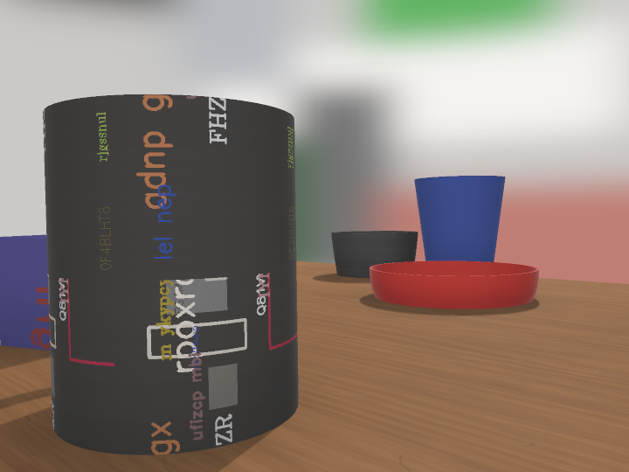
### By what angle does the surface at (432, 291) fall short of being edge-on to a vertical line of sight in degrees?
8 degrees

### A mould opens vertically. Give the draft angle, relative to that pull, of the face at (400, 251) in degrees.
7 degrees

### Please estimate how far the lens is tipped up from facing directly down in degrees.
88 degrees

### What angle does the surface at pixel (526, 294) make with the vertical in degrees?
15 degrees

